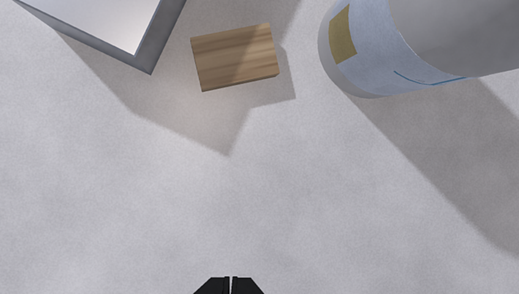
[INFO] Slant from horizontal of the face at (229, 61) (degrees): 0°
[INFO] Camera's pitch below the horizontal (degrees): 82°
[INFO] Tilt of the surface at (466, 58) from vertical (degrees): 22°
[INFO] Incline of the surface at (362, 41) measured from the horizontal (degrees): 90°
